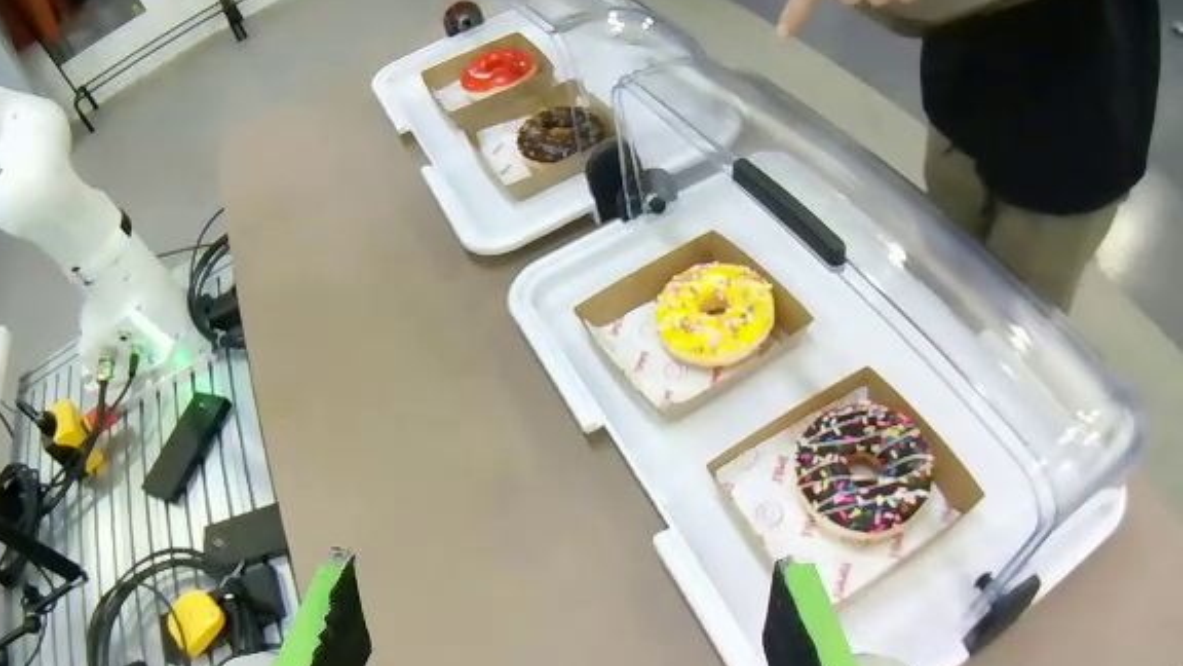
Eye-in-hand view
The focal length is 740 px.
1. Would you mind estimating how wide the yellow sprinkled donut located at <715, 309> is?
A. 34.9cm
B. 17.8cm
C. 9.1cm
C.
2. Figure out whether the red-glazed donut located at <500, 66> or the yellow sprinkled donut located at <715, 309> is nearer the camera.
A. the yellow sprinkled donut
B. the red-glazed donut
A.
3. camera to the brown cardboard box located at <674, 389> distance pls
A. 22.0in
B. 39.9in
A.
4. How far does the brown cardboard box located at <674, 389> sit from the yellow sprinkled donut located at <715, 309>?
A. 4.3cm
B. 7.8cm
B.
